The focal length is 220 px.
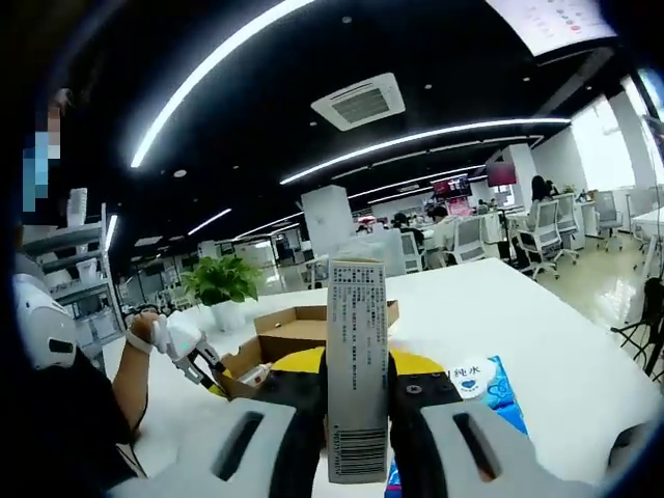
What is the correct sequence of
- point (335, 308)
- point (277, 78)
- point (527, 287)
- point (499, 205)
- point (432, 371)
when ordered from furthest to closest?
point (499, 205) > point (277, 78) > point (527, 287) > point (335, 308) > point (432, 371)

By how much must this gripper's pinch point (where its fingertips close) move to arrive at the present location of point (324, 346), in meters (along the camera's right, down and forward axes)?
(-0.050, 0.113, 0.245)

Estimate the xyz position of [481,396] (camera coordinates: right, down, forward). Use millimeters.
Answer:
(150, 158, 167)

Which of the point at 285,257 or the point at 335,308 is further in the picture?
the point at 285,257

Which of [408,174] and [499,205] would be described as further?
[408,174]

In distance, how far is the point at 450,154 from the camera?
4.300m

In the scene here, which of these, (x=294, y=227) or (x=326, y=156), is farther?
(x=294, y=227)

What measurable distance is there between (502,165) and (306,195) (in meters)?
3.941

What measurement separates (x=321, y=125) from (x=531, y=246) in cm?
320.2

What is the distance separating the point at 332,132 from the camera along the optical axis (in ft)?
9.596

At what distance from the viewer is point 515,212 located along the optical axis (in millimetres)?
2755

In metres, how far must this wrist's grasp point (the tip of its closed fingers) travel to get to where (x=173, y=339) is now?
0.321

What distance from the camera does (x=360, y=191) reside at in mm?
4764

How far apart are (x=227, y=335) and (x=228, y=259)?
0.316 metres

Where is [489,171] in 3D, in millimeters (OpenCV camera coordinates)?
(2200, -1257, 2660)

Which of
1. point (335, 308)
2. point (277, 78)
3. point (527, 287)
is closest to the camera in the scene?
point (335, 308)

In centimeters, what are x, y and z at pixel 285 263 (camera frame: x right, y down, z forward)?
(-135.4, 21.1, 485.5)

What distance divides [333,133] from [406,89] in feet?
4.229

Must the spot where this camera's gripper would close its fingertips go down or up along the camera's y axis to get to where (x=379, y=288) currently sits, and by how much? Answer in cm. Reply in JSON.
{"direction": "up", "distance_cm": 3.8}

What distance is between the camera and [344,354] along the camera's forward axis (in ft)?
0.301

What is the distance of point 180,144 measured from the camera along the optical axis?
1.928m

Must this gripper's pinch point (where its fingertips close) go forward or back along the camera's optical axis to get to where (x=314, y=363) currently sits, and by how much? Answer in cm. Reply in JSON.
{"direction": "back", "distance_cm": 4.0}

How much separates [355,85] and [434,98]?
4.101 feet

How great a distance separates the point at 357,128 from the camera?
115.95 inches

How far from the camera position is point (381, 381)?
8.7 centimetres

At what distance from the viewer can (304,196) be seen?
4.690 meters

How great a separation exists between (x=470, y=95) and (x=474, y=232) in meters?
2.103
